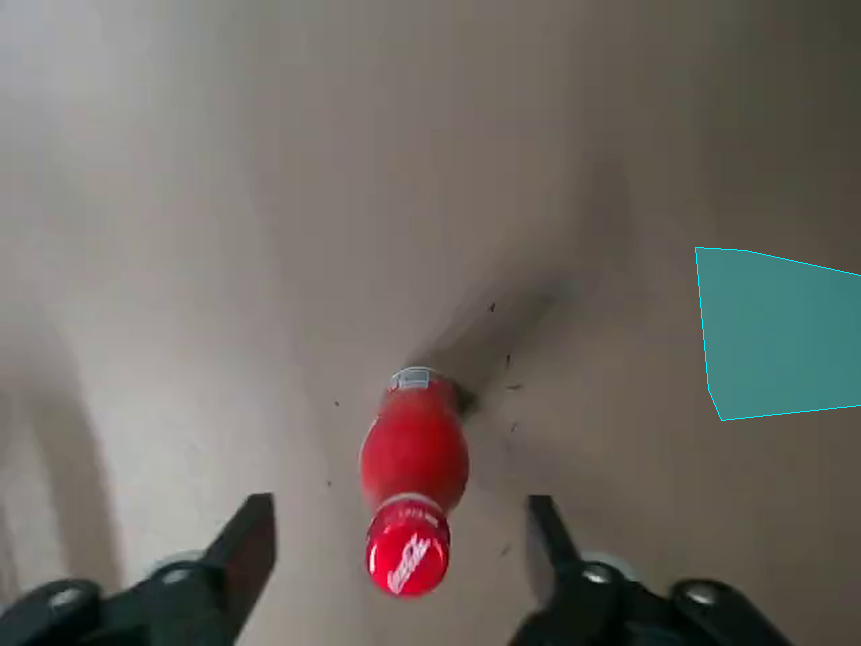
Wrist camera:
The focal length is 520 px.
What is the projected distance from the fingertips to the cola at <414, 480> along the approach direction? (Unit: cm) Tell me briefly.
The approach-axis offset between the TCP and the cola at <414, 480> is 4.7 cm.

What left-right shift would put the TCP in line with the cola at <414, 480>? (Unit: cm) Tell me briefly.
The TCP must translate sideways to align with the cola at <414, 480>, by 0.1 cm right.

